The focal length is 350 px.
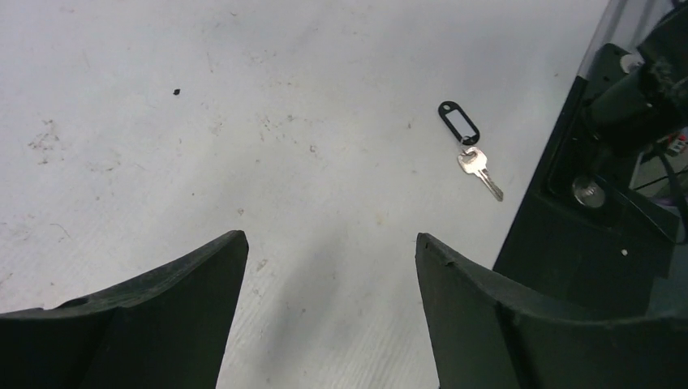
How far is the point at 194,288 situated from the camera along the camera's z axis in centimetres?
9.9

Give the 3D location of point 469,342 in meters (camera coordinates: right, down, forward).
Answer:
(0.032, 0.036, 0.087)

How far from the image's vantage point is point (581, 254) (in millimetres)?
294

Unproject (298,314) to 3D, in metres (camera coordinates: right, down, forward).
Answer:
(-0.032, 0.083, 0.253)

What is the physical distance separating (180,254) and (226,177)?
6.7 centimetres

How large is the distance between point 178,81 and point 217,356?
25.7cm

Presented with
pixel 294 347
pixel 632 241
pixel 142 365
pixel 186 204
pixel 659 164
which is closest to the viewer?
pixel 142 365

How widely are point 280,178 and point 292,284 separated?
84 mm

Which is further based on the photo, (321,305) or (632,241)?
(632,241)

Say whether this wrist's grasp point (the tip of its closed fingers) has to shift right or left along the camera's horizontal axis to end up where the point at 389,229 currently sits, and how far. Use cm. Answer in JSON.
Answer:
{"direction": "right", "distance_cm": 4.3}

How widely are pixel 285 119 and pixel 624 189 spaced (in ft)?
1.01

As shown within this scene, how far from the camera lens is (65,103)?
28.0 centimetres

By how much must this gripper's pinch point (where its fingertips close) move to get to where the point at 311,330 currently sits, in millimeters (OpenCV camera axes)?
(-17, 77, 102)

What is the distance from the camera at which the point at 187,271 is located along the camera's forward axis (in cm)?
9.7

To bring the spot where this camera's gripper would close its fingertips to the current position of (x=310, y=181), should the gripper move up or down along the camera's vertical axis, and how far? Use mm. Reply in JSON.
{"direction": "up", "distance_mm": 31}

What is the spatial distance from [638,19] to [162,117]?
1.696 ft

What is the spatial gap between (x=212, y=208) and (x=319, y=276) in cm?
9.7

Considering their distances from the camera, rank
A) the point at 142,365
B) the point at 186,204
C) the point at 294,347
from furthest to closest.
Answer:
the point at 186,204 → the point at 294,347 → the point at 142,365

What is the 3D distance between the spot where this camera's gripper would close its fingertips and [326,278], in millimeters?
122

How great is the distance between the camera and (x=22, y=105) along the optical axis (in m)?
0.28

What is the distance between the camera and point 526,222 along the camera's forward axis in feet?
0.98

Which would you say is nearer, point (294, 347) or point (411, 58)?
point (294, 347)

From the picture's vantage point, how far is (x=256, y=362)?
0.789 feet

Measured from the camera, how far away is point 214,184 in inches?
10.81

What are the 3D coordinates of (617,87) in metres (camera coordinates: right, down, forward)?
(0.235, -0.095, 0.295)

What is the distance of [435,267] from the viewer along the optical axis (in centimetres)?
11.9

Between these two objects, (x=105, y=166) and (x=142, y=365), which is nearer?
(x=142, y=365)
